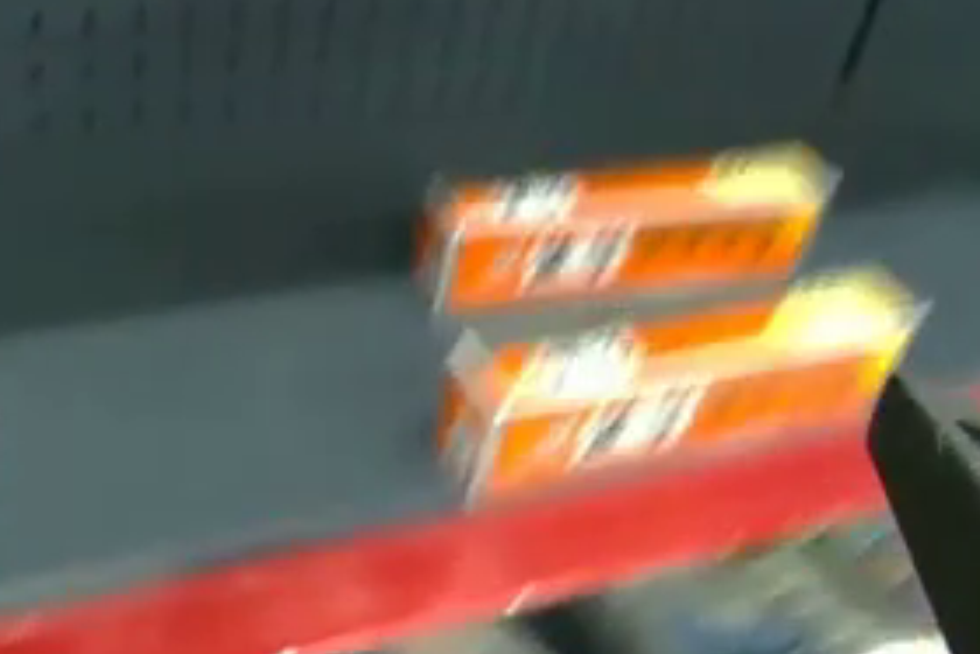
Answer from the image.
width across the orange box near (677, 225): 2.2 inches
